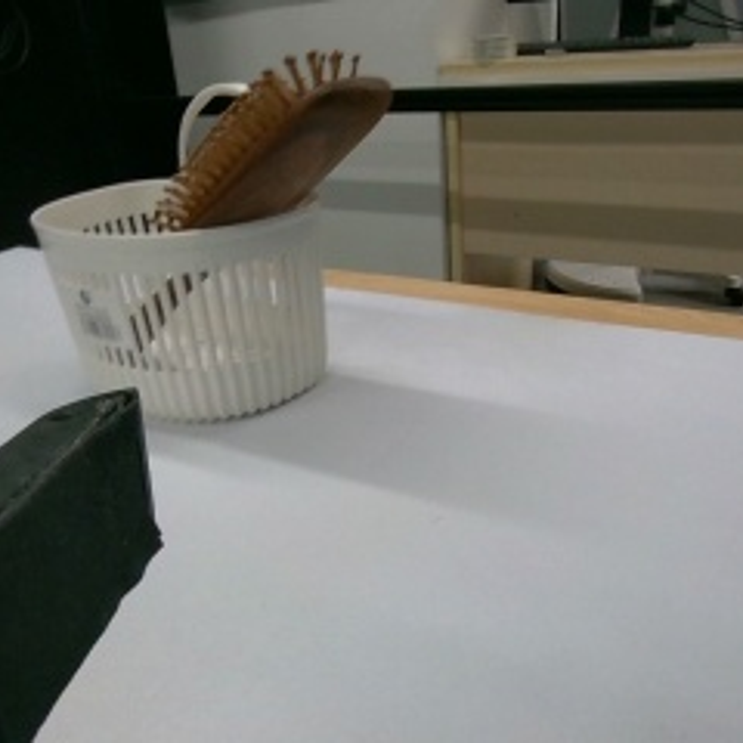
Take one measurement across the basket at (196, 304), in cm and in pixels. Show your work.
True size ~ 12.8 cm
Opposite edges: (63, 309), (319, 290)
Size in pixels = sqrt((319 - 63)**2 + (309 - 290)**2) = 257 px
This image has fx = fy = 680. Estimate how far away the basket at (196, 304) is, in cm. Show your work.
Distance = focal length * true size / size in pixels = 680 * 12.8 / 257 = 33.9 cm
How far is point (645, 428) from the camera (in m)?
0.315
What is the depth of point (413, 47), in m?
1.420
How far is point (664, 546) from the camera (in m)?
0.243
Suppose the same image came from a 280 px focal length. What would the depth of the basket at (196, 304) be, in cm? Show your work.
Distance = focal length * true size / size in pixels = 280 * 12.8 / 257 = 13.9 cm
